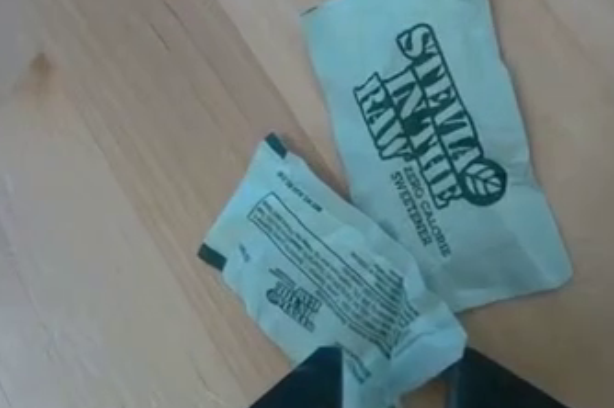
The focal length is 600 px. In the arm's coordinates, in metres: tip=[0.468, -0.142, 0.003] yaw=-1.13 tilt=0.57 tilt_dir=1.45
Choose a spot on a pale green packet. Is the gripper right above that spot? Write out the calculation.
Pale green packet: at (431, 131)
Going straight down, the gripper lands at: (398, 376)
Gap right in the image ≈ 0.008 m
Gap up in the image ≈ 0.043 m
Image right, in the arm's axes = (cos(yaw), sin(yaw)) = (cos(-1.13), sin(-1.13)) = (0.427, -0.904)
Image up, in the arm's axes = (-sin(yaw), cos(yaw)) = (0.904, 0.427)
Move = gap right × image right + gap up × image up = 0.008 × (0.427, -0.904) + 0.043 × (0.904, 0.427) = (0.042, 0.011) m
Target = tip + move = (0.468, -0.142) + (0.042, 0.011) = (0.510, -0.131) m
Distance to move = √(0.042² + 0.011²) = 0.043 m
Lined up (within 0.02 m)? 0.043 ≥ 0.02, so no
